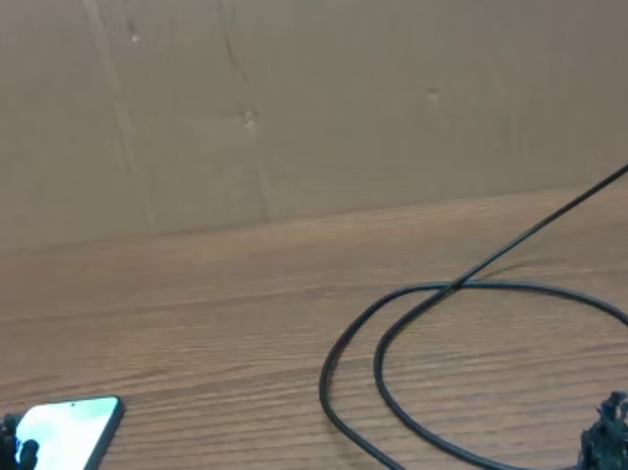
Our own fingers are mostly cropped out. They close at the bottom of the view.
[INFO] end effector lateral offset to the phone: Left by 16.1 cm
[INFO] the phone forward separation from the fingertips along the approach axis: 23.3 cm
